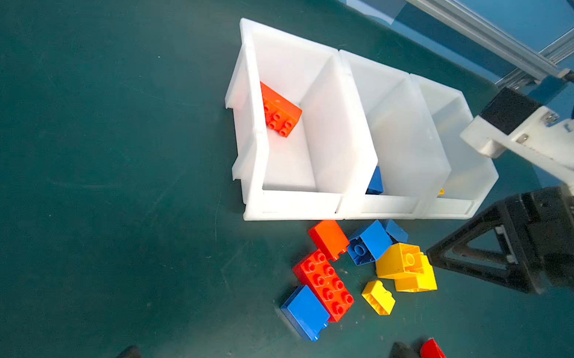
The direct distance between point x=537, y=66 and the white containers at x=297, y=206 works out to 31 in.
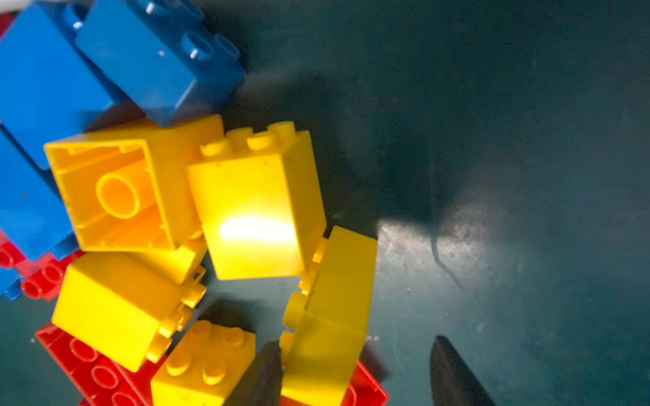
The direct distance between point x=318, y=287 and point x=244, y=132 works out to 2 in.
